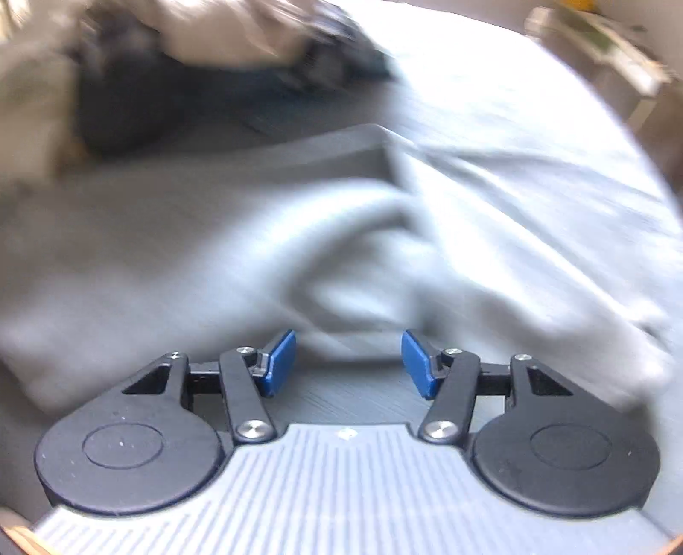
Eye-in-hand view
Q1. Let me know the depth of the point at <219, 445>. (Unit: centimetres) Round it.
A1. 5 centimetres

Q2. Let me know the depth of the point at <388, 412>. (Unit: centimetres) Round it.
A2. 21 centimetres

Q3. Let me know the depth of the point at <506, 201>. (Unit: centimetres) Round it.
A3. 33 centimetres

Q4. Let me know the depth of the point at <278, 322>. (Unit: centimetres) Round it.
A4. 23 centimetres

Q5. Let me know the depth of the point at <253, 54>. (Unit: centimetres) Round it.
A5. 30 centimetres

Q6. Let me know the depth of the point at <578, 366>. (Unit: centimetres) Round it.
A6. 24 centimetres

